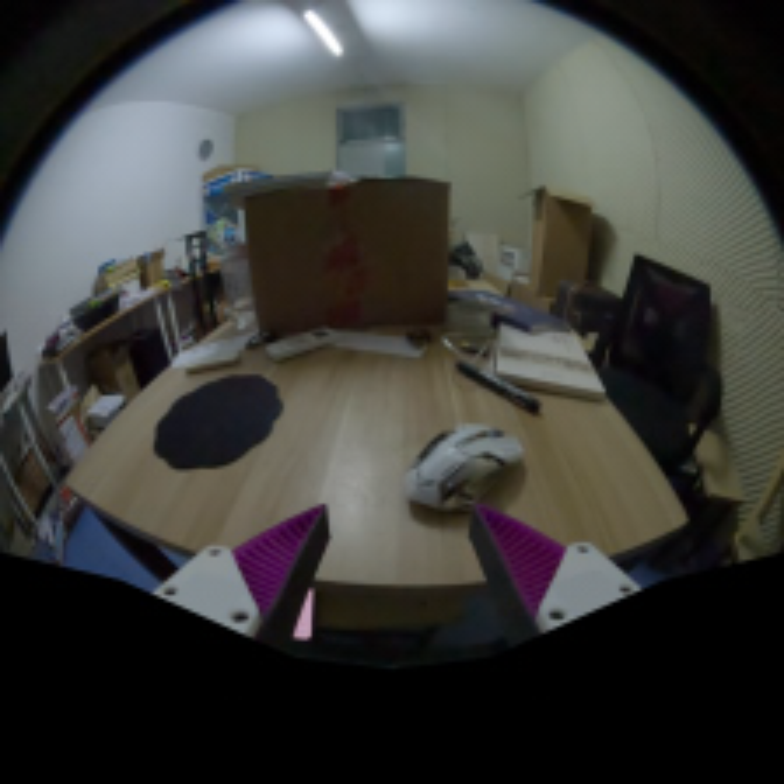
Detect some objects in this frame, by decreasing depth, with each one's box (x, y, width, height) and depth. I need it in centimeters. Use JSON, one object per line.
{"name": "brown cardboard box", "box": [508, 276, 45, 36], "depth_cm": 226.2}
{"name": "brown cardboard box", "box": [136, 248, 28, 42], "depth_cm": 178.4}
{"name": "brown cardboard box", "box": [532, 186, 60, 112], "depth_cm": 160.6}
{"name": "brown cardboard box", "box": [245, 178, 203, 158], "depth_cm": 55.3}
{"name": "open notebook", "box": [494, 322, 112, 77], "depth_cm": 44.3}
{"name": "black pen", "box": [455, 360, 84, 53], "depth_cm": 39.4}
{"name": "black mouse pad", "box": [154, 374, 130, 95], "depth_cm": 35.1}
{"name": "white computer mouse", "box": [402, 424, 120, 87], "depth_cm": 23.4}

